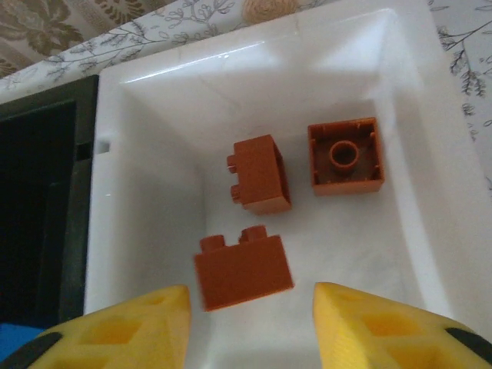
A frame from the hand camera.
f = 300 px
Shifting my gaze from the orange-brown lego @ (346, 153) to the orange lego @ (262, 188) in this shot, do my eyes move right or left?
Answer: left
Would a coin placed midway between the orange lego @ (262, 188) and the orange-brown lego @ (346, 153) be on the left of the orange-brown lego @ (346, 153) in the photo?
Answer: yes
